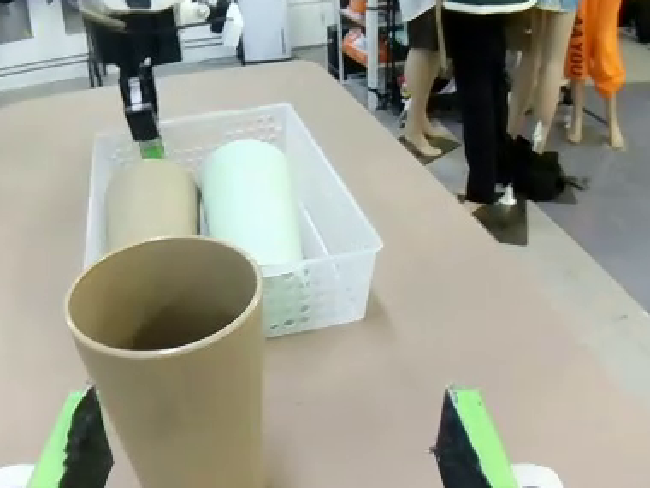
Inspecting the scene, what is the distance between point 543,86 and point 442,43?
0.578m

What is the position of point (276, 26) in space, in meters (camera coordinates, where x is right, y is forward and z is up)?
(-0.317, 4.048, 1.478)

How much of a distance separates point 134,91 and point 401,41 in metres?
2.723

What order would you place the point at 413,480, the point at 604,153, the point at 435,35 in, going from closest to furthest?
the point at 413,480, the point at 435,35, the point at 604,153

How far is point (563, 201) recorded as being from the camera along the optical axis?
2397mm

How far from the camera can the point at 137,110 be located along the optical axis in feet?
1.794

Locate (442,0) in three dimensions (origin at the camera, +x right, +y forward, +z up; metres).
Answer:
(0.398, 1.920, 0.794)

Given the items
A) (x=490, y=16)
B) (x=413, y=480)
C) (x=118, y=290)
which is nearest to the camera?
(x=118, y=290)

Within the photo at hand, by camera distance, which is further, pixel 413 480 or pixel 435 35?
pixel 435 35

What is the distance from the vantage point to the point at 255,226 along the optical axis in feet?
1.519

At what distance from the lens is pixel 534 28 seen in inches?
86.69

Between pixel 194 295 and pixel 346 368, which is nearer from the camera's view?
pixel 194 295

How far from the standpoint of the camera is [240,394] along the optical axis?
25.6cm

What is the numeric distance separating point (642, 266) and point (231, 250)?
2.063 m

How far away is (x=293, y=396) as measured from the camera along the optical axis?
41.5 centimetres

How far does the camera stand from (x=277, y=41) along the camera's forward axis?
13.454 ft

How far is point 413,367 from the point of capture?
0.437m

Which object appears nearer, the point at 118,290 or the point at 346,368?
the point at 118,290

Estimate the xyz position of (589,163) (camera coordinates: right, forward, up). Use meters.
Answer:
(1.220, 2.671, 0.358)

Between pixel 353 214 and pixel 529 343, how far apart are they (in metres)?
0.168

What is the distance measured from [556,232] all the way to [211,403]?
7.054ft

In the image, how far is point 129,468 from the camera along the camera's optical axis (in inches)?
14.20

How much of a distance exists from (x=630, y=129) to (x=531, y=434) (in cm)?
313.3
